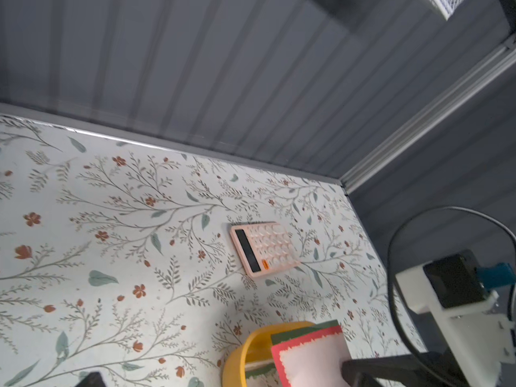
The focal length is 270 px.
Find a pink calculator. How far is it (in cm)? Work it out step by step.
Pixel: (261, 240)
Endpoints: (255, 223), (274, 272)
Apparent size = sqrt((274 - 255)^2 + (272 - 223)^2) = 53 px
Actual size: about 8.5 cm
Depth = focal length * actual size / apparent size = 270 * 8.5 / 53 = 43.3 cm
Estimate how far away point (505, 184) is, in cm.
55.0
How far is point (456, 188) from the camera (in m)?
0.616
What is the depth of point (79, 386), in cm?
8.4
